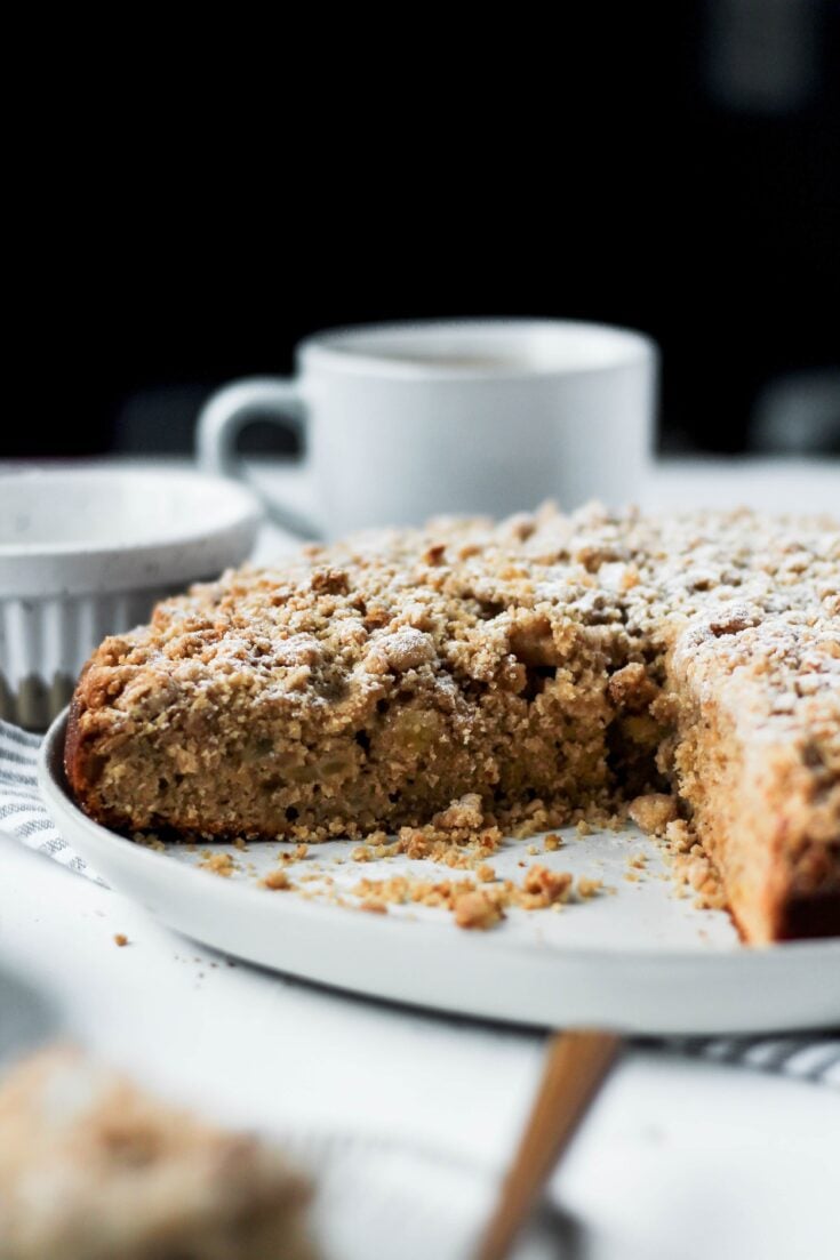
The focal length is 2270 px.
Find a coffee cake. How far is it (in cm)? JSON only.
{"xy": [495, 695], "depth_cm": 48.8}
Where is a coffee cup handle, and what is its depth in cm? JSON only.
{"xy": [234, 420], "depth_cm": 65.0}
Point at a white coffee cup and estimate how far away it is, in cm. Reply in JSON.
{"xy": [452, 420], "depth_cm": 61.0}
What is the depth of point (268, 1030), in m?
0.424
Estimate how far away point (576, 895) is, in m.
0.448
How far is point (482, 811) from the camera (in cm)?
49.0
